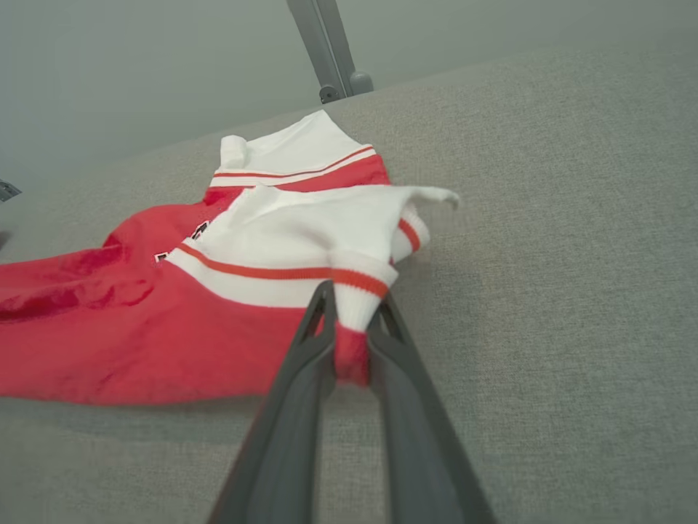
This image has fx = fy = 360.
Measured from the camera, the spot at pixel [91, 113] sits behind the spot at pixel [511, 28] by 15.4 cm.
The Euclidean distance from the spot at pixel [568, 343] to the spot at pixel [129, 102] measures 81.5 cm.
Between the spot at pixel [691, 148] and the spot at pixel [129, 102], the greater distance from the camera belongs to the spot at pixel [129, 102].
The range from the camera to the spot at pixel [568, 343] is 20.3 cm.
The image puts the spot at pixel [323, 79] at a depth of 64.0 cm.
